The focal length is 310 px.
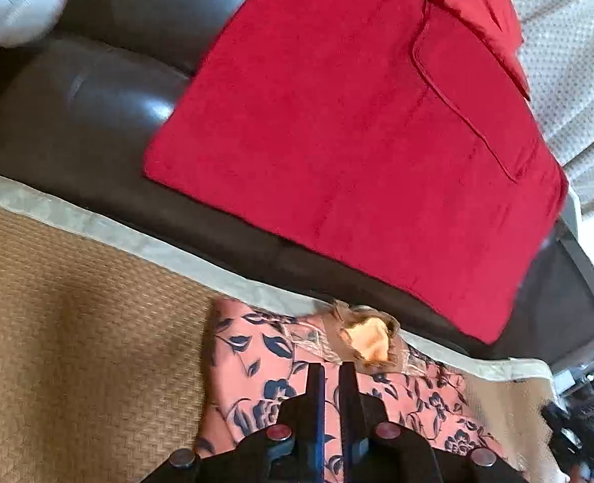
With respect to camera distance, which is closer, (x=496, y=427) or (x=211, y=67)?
(x=211, y=67)

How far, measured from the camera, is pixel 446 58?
14.34 inches

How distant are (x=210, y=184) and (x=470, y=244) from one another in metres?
0.42

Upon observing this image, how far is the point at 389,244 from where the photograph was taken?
1.340ft

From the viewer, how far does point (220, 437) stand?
19.7 centimetres

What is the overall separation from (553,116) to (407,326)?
33.28 inches

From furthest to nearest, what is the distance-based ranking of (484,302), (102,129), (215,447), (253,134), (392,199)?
(484,302)
(392,199)
(253,134)
(102,129)
(215,447)

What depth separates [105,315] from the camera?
21.2 centimetres

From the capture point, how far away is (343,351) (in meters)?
0.34

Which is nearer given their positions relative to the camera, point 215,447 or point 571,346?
point 215,447

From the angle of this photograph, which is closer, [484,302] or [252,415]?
[252,415]

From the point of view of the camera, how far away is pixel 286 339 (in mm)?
297

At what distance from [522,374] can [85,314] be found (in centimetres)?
89.0

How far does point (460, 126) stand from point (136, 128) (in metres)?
0.43

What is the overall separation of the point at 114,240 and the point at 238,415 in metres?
0.20

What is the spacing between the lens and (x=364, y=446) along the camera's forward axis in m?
0.07

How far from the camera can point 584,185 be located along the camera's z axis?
3.038 ft

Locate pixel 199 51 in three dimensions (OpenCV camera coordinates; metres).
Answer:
(-0.103, -0.198, 0.266)

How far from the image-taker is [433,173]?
0.41 m

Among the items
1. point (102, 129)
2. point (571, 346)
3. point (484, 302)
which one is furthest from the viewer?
point (571, 346)

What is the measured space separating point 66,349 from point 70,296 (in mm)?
47

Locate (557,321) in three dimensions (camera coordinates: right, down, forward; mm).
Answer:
(858, 228, 737)

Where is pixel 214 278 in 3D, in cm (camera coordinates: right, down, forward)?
(-9.0, 3.9, 32.9)
